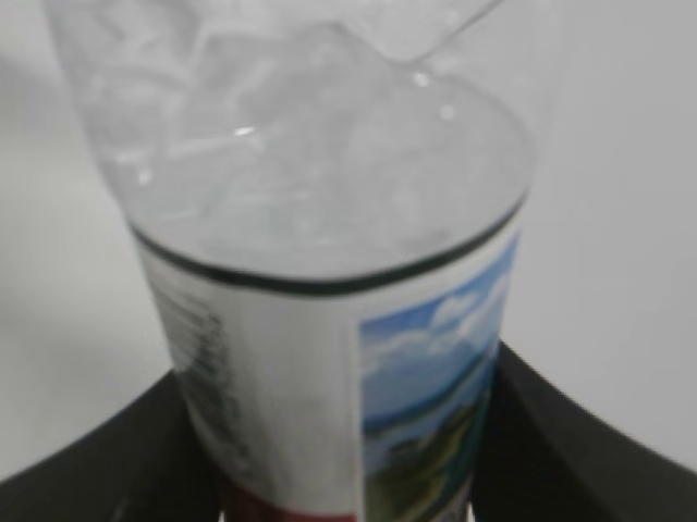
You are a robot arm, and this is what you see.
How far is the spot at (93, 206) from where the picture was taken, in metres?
0.234 metres
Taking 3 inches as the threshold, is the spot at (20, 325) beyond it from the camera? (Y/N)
Y
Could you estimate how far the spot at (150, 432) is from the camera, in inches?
3.0 inches
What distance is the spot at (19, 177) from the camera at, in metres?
0.212 metres
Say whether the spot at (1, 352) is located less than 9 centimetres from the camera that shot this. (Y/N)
N
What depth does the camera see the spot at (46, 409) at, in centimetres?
16.9 centimetres
